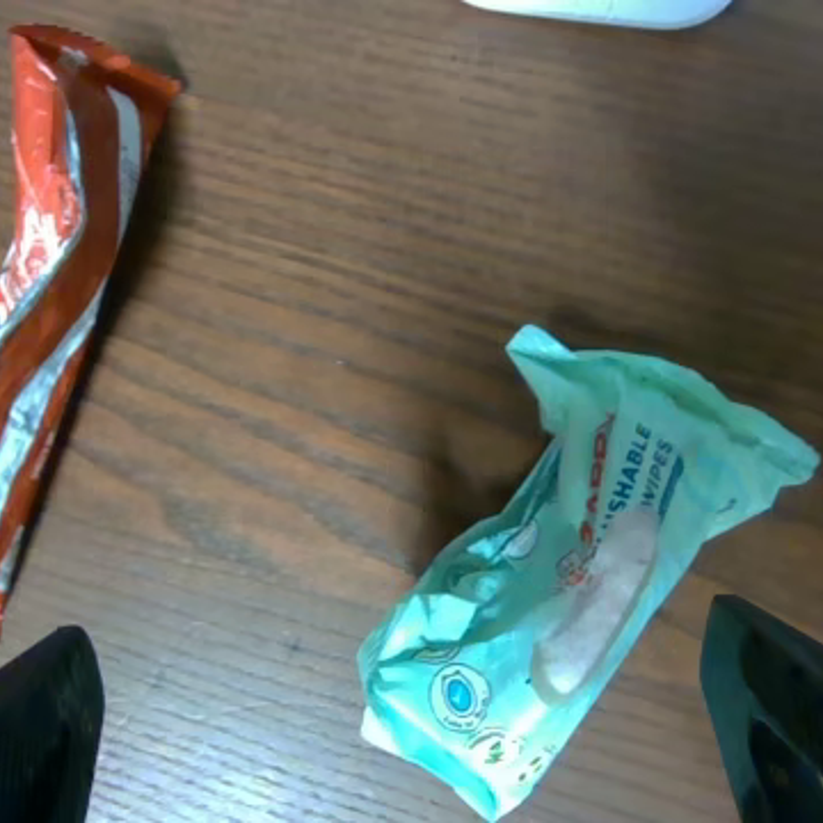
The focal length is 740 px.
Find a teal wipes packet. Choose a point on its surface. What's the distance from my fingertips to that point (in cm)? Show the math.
Where the fingertips would meet: pixel (378, 680), depth ≈ 9.5 cm
Teal wipes packet: pixel (490, 659), depth ≈ 16.2 cm
Forward = object depth - fingertip depth = 16.2 - 9.5 = 6.7 cm
Right of the fingertips ≈ 2.4 cm
Down from the fingertips ≈ 2.0 cm
Distance = √(forward² + right² + down²) = √(6.7² + 2.4² + 2.0²) = 7.4 cm
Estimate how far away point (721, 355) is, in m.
0.21
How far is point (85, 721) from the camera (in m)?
0.09
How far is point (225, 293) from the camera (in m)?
0.22
